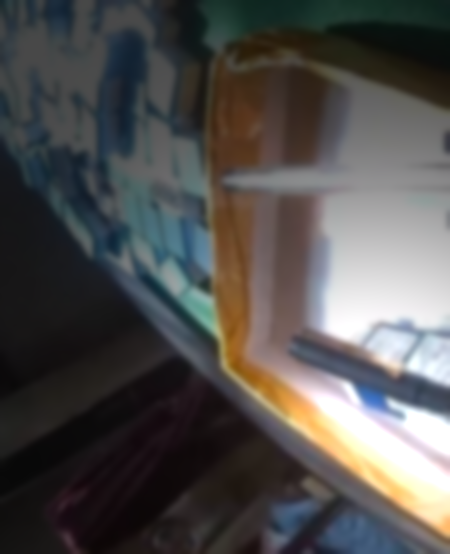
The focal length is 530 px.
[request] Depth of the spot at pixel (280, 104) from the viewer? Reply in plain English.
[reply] Its depth is about 257 millimeters.
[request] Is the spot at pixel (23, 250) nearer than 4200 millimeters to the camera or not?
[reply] Yep
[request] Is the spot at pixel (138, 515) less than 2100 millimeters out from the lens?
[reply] Yep
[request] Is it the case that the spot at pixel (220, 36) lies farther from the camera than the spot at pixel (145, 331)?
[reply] Nope
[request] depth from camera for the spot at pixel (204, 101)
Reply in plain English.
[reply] Its depth is about 333 millimeters.
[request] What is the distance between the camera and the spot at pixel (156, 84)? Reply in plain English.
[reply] Looks like 331 millimeters.
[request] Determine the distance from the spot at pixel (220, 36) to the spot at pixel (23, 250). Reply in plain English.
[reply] Roughly 1558 millimeters.
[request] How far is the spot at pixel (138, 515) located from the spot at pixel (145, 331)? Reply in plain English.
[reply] Looks like 1080 millimeters.
